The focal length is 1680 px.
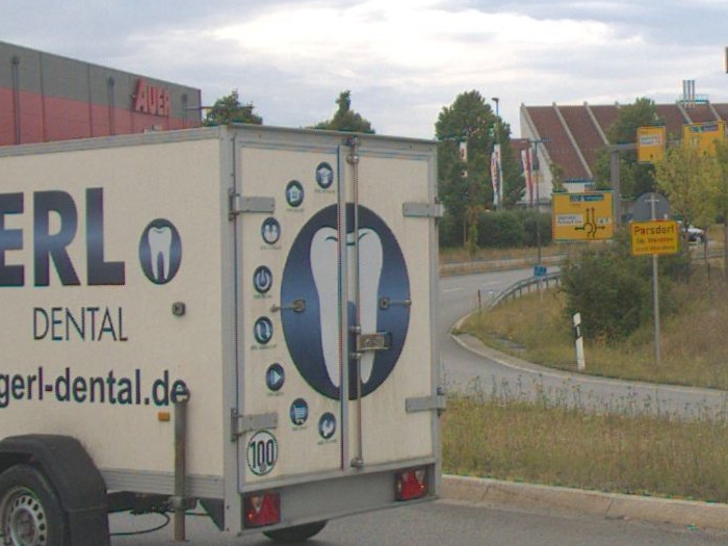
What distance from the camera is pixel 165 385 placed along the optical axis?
26.0 feet

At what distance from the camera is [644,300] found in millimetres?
43074

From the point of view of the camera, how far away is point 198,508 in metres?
8.80

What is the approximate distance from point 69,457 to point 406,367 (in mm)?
1621

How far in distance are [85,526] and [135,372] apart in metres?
0.71

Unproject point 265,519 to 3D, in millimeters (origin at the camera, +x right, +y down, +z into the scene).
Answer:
(-496, 1203, 8773)

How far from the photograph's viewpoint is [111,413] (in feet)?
27.0

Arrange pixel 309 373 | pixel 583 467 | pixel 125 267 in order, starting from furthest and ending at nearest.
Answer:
pixel 583 467
pixel 125 267
pixel 309 373

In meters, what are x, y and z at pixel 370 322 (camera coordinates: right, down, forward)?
(0.03, 0.22, 7.84)

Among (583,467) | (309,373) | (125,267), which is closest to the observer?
(309,373)

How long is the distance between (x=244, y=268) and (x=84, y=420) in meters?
1.31

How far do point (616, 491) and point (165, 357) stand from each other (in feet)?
11.6

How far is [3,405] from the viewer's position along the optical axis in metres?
8.75

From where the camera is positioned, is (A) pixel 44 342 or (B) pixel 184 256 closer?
(B) pixel 184 256

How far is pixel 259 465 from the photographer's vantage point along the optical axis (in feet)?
24.8

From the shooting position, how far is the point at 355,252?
25.3ft

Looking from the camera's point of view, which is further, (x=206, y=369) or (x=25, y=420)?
(x=25, y=420)

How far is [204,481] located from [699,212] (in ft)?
162

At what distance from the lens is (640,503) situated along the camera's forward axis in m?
9.79

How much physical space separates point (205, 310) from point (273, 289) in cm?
44

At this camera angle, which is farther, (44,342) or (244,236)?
(44,342)

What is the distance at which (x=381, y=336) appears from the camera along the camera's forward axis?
790 centimetres

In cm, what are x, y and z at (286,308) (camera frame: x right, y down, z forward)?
(-33, 15, 740)
